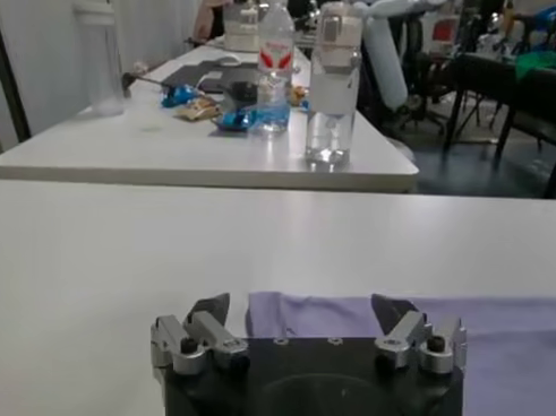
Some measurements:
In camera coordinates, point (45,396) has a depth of 21.1 centimeters.
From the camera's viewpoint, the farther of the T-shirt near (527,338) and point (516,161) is point (516,161).
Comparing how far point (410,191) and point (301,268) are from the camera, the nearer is point (301,268).
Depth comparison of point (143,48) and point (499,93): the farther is point (143,48).
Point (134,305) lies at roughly 27.7 centimeters from the camera.
